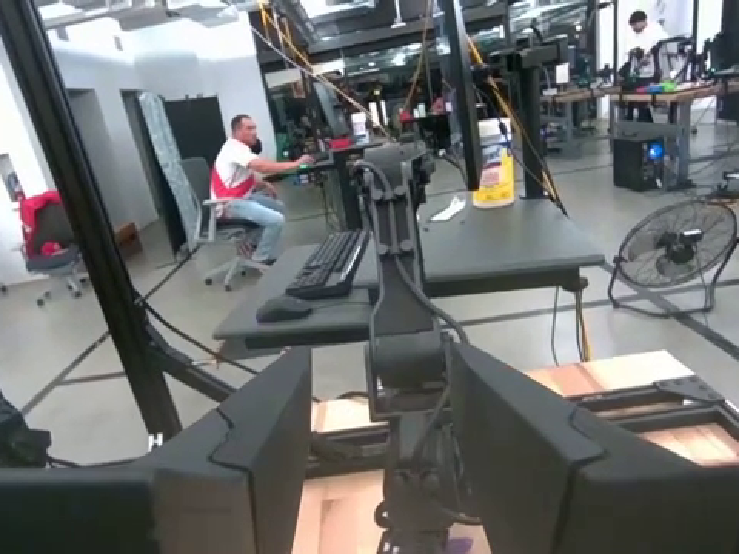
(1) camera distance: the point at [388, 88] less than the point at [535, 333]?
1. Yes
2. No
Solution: 2.
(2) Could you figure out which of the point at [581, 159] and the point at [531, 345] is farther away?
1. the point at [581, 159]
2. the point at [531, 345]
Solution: 1.
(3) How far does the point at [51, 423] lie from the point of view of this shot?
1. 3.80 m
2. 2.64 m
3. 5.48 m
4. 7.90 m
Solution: 2.
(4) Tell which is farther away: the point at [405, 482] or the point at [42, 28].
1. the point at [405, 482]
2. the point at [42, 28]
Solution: 2.
